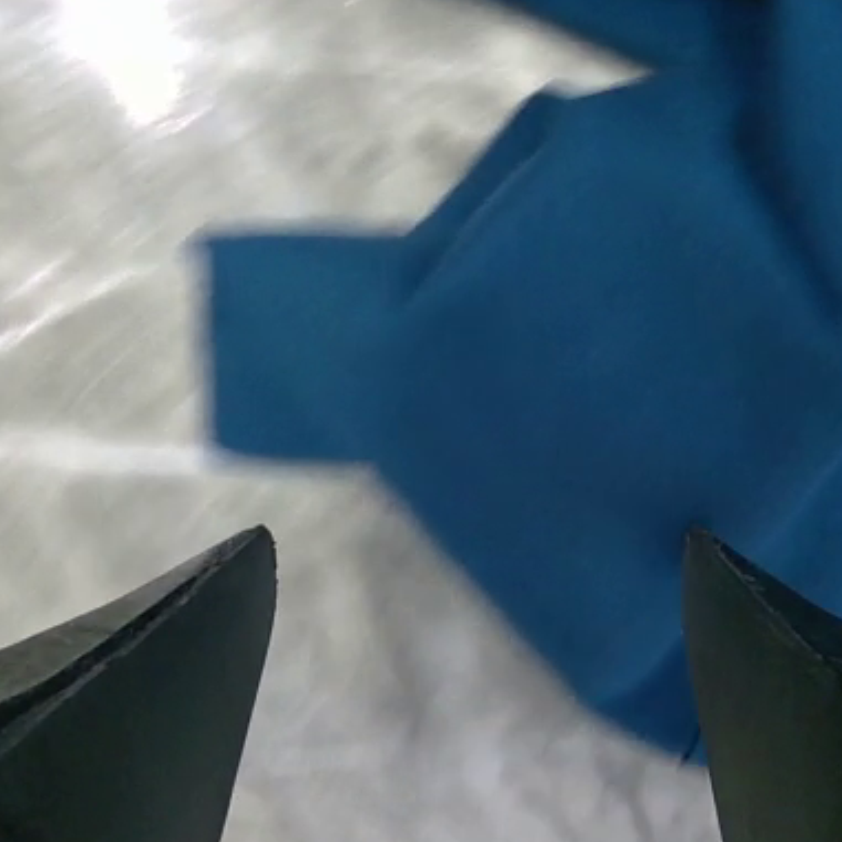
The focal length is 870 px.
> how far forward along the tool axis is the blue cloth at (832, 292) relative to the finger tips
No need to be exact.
5 cm
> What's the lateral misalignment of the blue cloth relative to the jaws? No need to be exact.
Right: 7 cm
